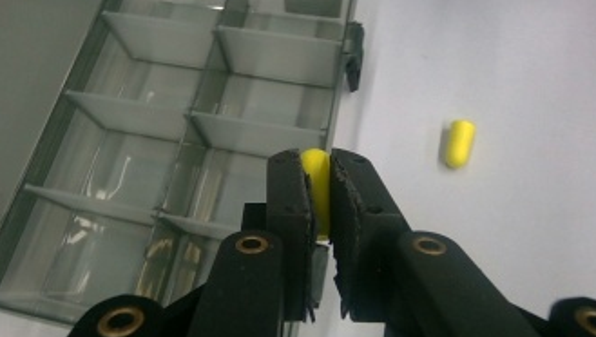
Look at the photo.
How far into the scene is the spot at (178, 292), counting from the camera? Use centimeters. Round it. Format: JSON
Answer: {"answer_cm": 19}
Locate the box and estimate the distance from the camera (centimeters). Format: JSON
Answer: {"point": [269, 58], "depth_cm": 21}
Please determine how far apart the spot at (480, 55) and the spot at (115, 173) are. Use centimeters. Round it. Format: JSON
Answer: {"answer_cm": 22}
